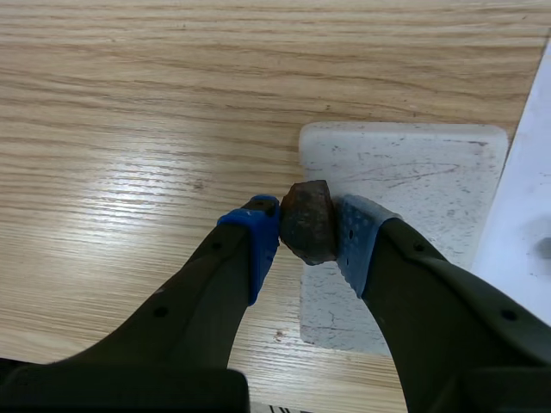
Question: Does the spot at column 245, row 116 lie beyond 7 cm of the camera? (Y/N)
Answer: Y

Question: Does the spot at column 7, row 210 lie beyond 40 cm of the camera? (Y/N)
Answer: N

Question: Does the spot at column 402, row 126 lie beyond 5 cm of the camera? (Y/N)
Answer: Y

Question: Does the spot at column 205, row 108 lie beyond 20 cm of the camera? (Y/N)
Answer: N

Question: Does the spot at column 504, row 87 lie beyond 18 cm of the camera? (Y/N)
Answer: N

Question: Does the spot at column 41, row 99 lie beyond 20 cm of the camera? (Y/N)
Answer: N

